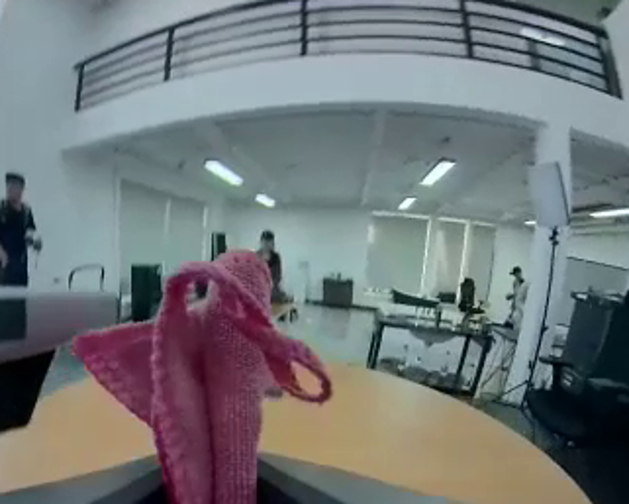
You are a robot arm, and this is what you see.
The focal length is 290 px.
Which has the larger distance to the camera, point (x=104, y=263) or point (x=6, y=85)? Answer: point (x=104, y=263)
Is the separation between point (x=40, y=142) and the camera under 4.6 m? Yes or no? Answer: yes
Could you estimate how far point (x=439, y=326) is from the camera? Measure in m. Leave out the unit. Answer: 2.49
